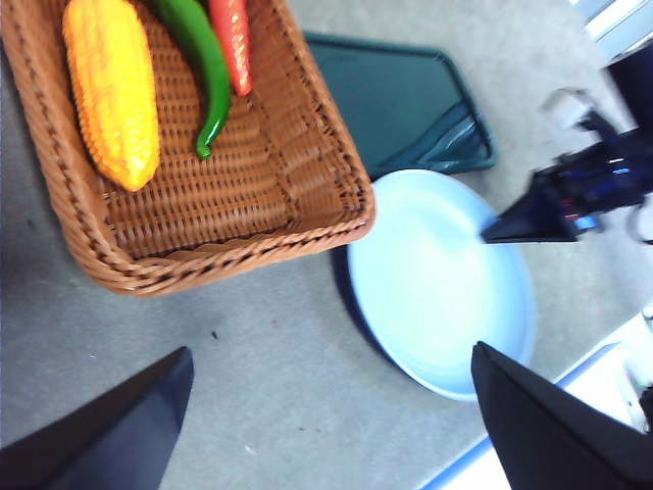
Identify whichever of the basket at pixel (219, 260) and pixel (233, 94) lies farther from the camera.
Pixel (233, 94).
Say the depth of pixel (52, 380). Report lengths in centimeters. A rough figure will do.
25 cm.
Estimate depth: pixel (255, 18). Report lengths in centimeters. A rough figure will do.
37 cm.
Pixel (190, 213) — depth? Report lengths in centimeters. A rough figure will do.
31 cm.
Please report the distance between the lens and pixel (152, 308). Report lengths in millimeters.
288 mm.
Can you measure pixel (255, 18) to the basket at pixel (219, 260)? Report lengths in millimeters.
227 mm.
